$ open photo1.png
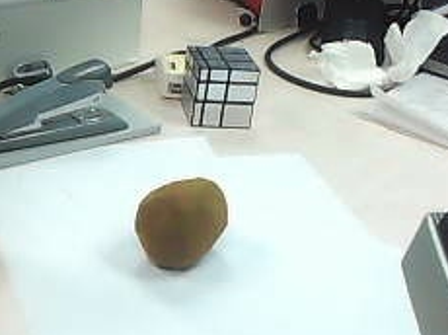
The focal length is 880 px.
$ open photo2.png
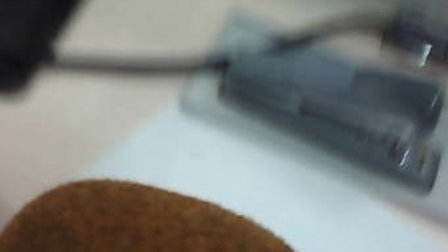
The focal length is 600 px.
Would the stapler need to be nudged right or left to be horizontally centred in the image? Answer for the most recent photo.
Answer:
Left.
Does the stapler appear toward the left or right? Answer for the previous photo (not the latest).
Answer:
Left.
